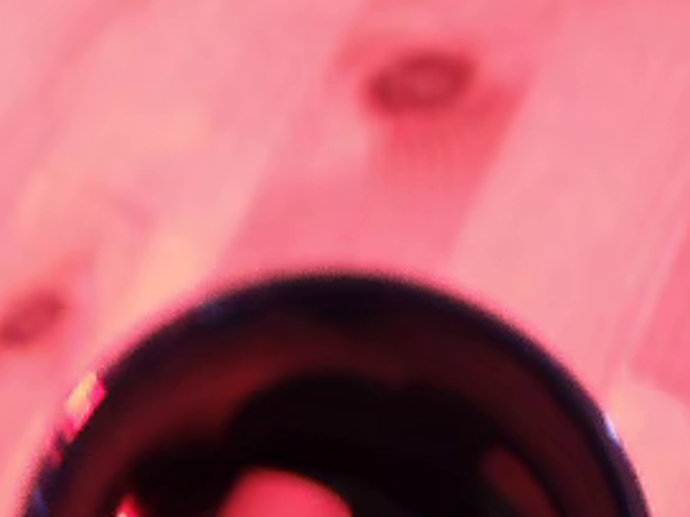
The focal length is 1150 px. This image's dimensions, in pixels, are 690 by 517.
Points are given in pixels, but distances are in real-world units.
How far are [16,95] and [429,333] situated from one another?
0.490 feet

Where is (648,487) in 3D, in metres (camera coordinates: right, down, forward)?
(0.065, 0.049, 0.247)

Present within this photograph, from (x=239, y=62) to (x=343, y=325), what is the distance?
132 millimetres

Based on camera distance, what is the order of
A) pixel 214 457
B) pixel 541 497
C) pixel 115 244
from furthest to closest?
pixel 115 244
pixel 214 457
pixel 541 497

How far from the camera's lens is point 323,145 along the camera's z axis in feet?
0.90

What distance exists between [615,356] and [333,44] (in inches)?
3.96

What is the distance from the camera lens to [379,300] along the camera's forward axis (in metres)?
0.16

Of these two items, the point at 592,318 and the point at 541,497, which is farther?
the point at 592,318

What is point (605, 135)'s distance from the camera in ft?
0.92

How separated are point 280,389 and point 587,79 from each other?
0.467 ft

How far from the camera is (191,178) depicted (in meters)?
0.27

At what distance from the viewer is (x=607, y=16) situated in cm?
29.5

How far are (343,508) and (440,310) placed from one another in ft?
0.21

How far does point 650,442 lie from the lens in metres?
0.25

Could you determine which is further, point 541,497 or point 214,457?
point 214,457

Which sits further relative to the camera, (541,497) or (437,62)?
(437,62)

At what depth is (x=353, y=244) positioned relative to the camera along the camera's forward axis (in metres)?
0.26

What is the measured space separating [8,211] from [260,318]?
0.397ft

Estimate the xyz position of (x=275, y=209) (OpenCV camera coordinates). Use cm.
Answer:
(-1.6, -1.1, 26.6)

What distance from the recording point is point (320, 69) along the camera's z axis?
28.2 cm

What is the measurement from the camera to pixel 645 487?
0.809ft

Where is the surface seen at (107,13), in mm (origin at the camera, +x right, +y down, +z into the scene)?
(-58, -59, 283)

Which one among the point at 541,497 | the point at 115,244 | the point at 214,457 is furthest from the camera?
the point at 115,244
